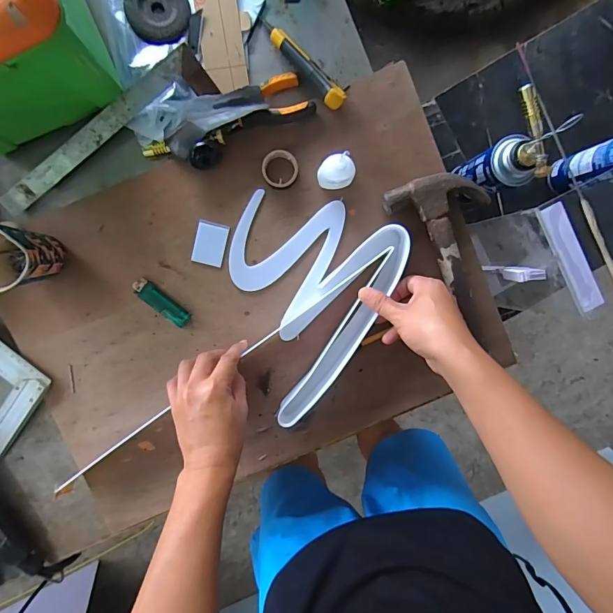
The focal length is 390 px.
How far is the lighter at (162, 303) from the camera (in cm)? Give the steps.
Endpoints: (135, 282), (187, 324)
Physical span ≈ 8.7 cm
Span in the image = √((187 - 135)² + (324 - 282)²) = 67 px
Distance = focal length × physical span / span in the image = 390 × 8.7 / 67 = 50.6 cm
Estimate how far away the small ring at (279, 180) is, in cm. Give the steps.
Endpoints: (280, 149), (280, 189)
Physical span ≈ 5.0 cm
Span in the image = 189 - 149 = 40 px
Distance = focal length × physical span / span in the image = 390 × 5.0 / 40 = 48.8 cm
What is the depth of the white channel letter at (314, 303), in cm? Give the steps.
Endpoints: (257, 189), (290, 426)
Physical span ≈ 30.4 cm
Span in the image = √((290 - 257)² + (426 - 189)²) = 239 px
Distance = focal length × physical span / span in the image = 390 × 30.4 / 239 = 49.6 cm
